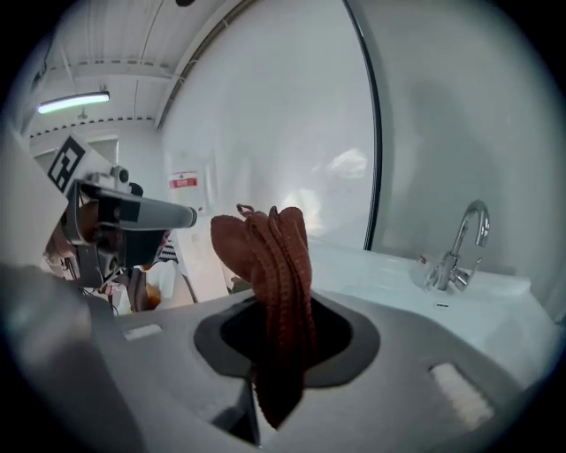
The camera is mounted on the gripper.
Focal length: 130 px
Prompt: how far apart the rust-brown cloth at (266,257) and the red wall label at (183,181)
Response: 103.3 cm.

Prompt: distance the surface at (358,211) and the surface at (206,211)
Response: 106.8 cm.

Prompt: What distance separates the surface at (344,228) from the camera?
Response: 46.3 cm.

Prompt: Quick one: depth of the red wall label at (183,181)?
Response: 78.3 cm.

